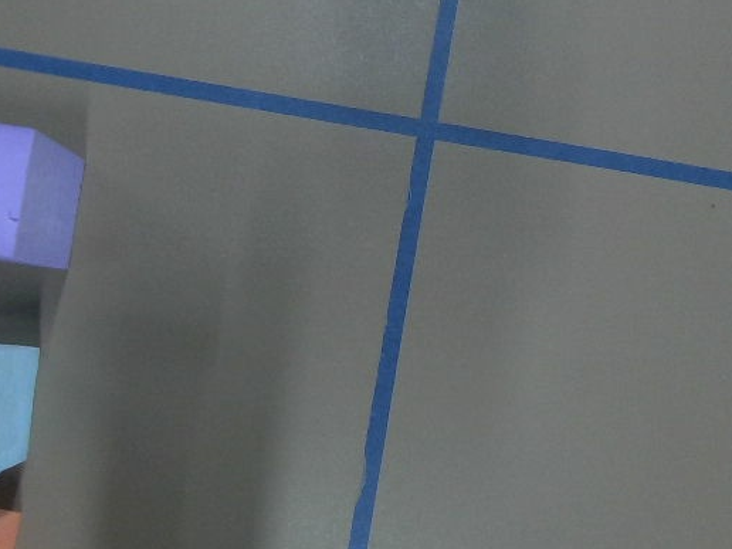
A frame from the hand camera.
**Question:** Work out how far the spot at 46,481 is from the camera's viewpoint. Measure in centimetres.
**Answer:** 34.3 cm.

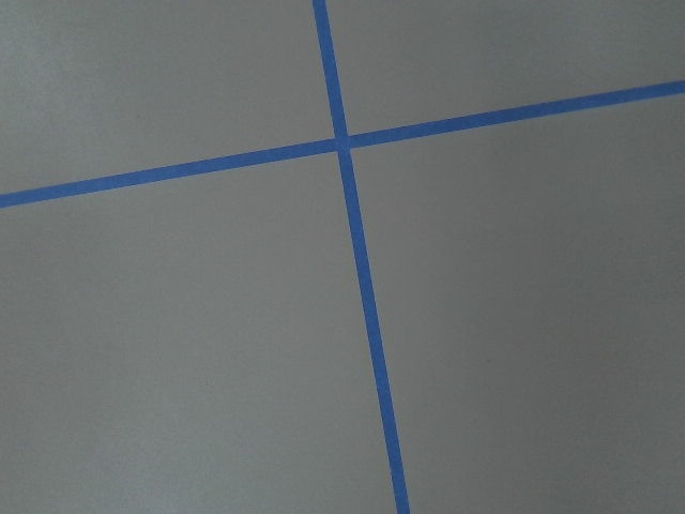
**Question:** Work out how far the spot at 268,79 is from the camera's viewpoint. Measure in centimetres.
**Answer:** 37.7 cm.

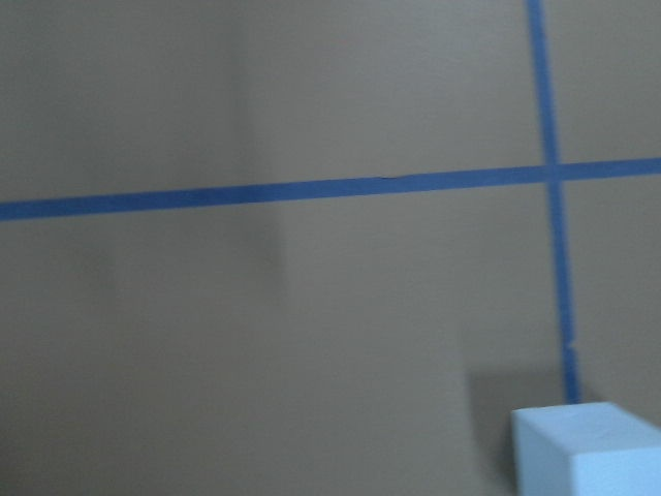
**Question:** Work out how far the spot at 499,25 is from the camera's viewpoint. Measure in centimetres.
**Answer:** 28.4 cm.

